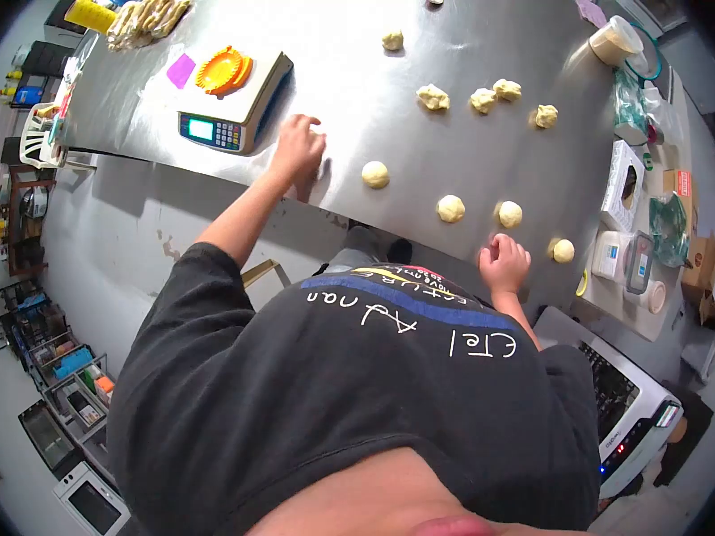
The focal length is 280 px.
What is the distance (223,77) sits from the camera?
38.4cm

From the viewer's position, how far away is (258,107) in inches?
17.00

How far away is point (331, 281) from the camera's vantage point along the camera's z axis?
205 millimetres

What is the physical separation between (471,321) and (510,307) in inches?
11.62

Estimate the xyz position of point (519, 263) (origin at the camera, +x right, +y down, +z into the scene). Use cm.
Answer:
(28.7, -0.9, 42.5)

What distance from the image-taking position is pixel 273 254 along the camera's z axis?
1365 mm

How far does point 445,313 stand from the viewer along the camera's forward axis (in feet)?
0.700

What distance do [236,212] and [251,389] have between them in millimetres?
294

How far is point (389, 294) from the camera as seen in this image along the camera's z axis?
0.208 meters

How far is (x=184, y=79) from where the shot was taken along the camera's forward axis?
46.2 centimetres

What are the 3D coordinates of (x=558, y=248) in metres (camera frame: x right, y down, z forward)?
(0.392, -0.040, 0.427)

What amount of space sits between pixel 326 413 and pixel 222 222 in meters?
0.312

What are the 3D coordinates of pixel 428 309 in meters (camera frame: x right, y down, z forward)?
(0.057, 0.033, 0.213)

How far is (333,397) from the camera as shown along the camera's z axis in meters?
0.147

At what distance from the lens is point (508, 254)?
1.397 feet
